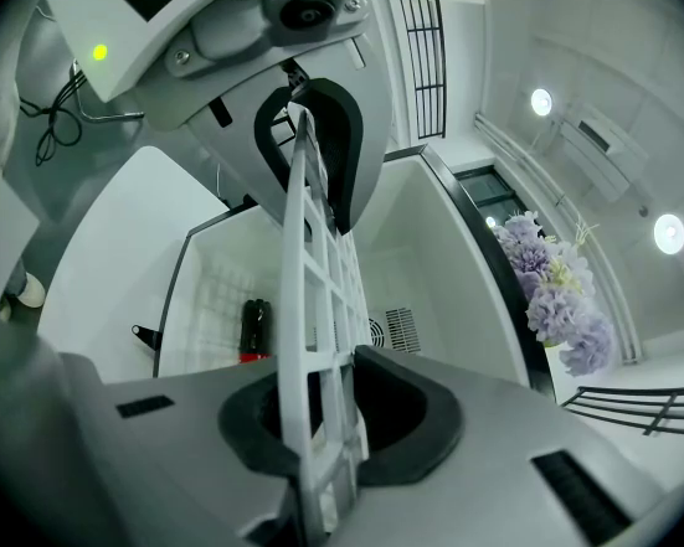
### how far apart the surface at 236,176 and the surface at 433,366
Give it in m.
0.128 meters.

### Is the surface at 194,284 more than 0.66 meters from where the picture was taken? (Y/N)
N.

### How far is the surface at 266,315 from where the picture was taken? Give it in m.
0.383 meters.

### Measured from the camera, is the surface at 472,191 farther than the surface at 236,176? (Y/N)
Y.

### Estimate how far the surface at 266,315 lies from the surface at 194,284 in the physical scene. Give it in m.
0.156 meters.

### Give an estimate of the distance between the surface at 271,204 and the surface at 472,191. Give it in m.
4.737 meters.

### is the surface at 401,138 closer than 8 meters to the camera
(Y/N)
Y.

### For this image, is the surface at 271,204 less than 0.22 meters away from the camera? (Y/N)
Y.

